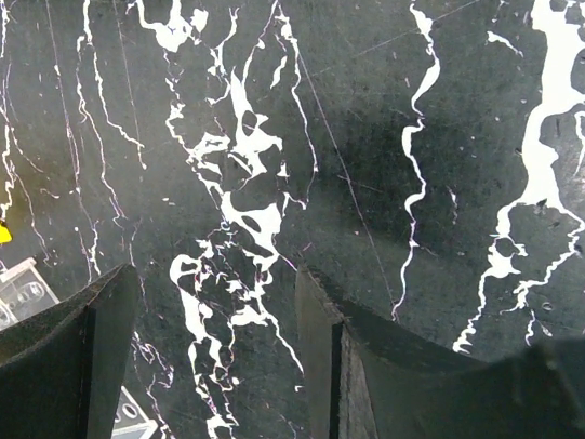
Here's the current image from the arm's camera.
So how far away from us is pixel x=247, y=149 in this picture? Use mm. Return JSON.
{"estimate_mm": 184}
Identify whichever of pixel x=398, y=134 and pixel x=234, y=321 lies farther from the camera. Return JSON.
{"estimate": "pixel x=234, y=321"}
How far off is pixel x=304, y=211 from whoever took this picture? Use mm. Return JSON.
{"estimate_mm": 187}
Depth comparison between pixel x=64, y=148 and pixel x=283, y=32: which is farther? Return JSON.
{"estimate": "pixel x=64, y=148"}
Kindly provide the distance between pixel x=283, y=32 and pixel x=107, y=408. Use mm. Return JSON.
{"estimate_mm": 128}
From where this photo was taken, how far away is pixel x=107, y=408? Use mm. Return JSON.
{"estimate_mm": 107}
